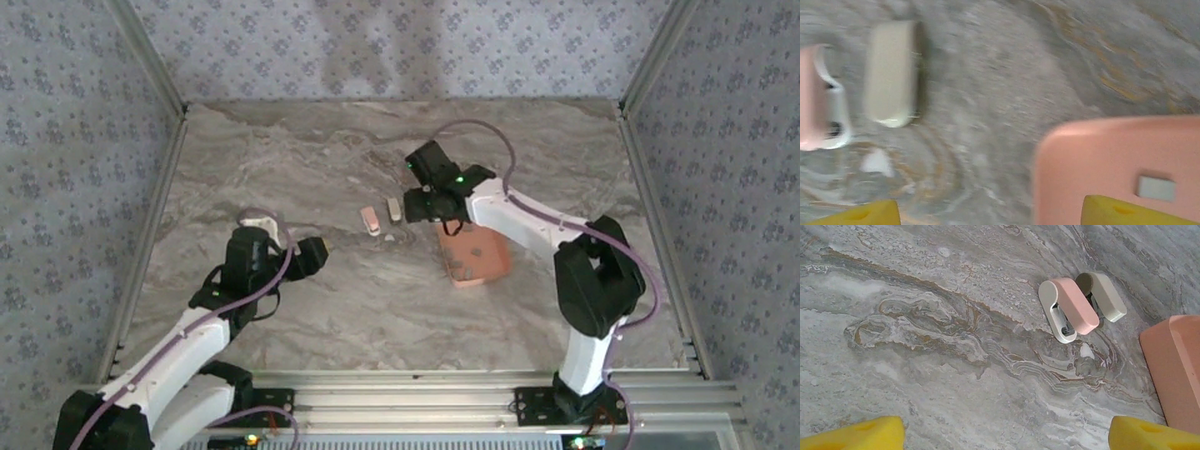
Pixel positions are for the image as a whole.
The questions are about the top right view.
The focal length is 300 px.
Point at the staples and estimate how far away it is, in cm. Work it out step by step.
Pixel: (1156, 187)
Opposite edges: (1137, 185), (1174, 191)
Apparent size = sqrt((1174 - 1137)^2 + (191 - 185)^2) = 37 px
True size: about 2.1 cm
Distance from the camera = focal length * true size / apparent size = 300 * 2.1 / 37 = 17.0 cm
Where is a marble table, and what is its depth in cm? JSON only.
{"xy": [1047, 6], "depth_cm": 19.5}
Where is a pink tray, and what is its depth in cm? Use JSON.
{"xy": [1139, 152], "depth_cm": 18.2}
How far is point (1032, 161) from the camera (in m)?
0.190
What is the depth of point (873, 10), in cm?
20.5
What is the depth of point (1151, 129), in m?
0.182
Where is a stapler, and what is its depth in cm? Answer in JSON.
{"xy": [806, 98], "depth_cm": 16.6}
